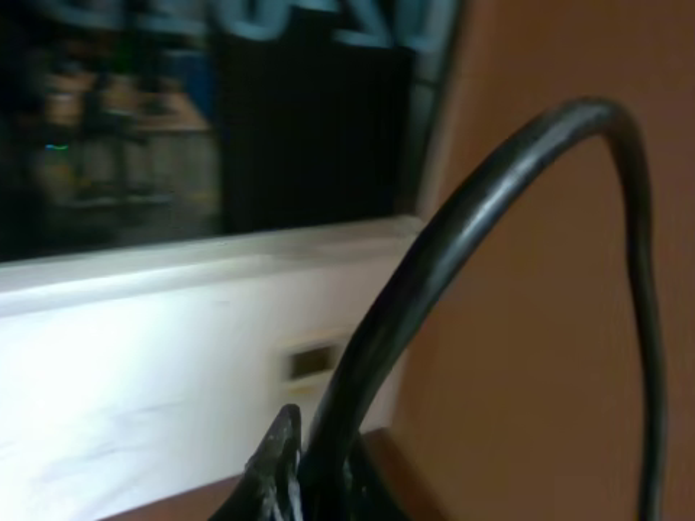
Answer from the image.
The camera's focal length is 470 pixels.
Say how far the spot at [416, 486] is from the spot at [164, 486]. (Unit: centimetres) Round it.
about 39 cm
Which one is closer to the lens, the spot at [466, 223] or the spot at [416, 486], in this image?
the spot at [466, 223]
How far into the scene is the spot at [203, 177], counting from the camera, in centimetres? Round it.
about 52 cm
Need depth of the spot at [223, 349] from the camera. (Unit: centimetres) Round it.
about 58 cm
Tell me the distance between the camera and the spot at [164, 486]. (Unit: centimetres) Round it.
about 66 cm
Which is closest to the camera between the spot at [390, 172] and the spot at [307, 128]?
the spot at [307, 128]
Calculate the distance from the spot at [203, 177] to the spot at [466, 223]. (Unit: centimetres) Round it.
about 48 cm
